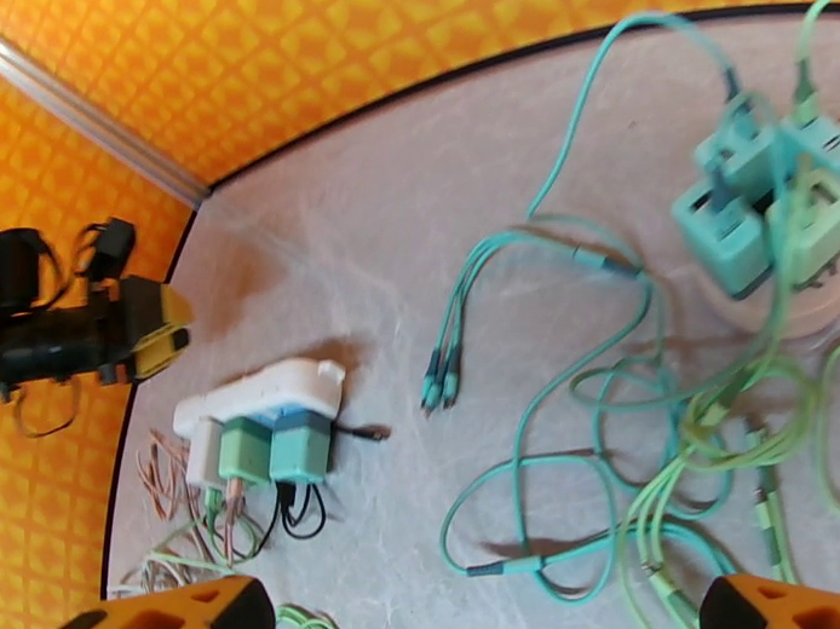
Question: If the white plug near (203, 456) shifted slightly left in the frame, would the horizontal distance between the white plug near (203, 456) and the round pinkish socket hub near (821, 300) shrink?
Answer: No.

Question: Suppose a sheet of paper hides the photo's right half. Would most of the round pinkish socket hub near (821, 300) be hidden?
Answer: Yes.

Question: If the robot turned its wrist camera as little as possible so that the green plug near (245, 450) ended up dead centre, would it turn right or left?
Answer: Left.

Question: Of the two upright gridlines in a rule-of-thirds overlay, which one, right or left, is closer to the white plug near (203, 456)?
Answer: Left.

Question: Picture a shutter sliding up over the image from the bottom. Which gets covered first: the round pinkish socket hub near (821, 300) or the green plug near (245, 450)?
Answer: The green plug.

